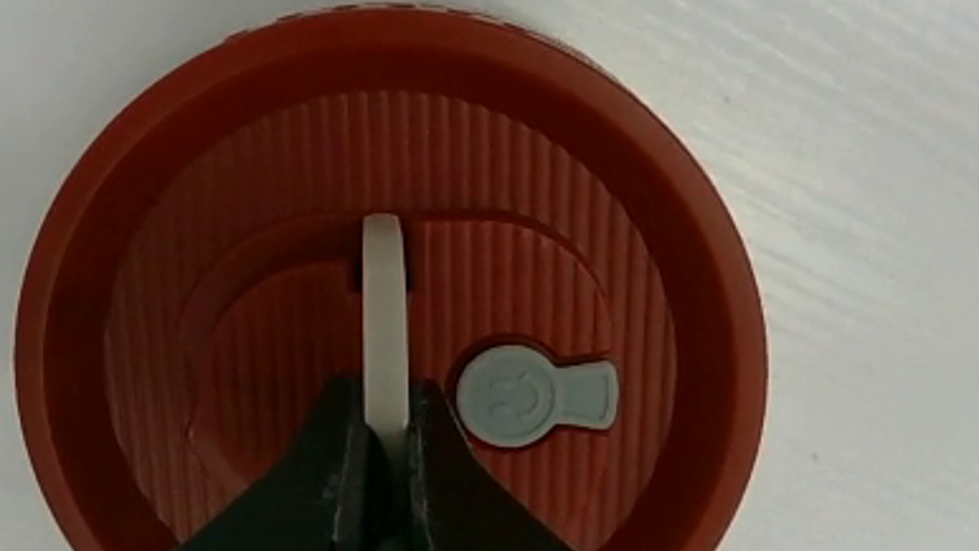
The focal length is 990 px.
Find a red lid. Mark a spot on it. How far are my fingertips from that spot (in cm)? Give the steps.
Where the fingertips would meet: at (384, 406), depth ~ 14.9 cm
Red lid: at (188, 321), depth ~ 15.4 cm
Forward = object depth - fingertip depth = 15.4 - 14.9 = 0.5 cm
Right of the fingertips ~ -3.0 cm
Down from the fingertips ~ -1.3 cm
Straight-line distance = sqrt(forward**2 + right**2 + down**2) = sqrt(0.5**2 + (-3.0)**2 + (-1.3)**2) = 3.3 cm
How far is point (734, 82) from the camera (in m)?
0.192
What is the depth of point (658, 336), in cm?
15.0
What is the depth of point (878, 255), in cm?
20.0
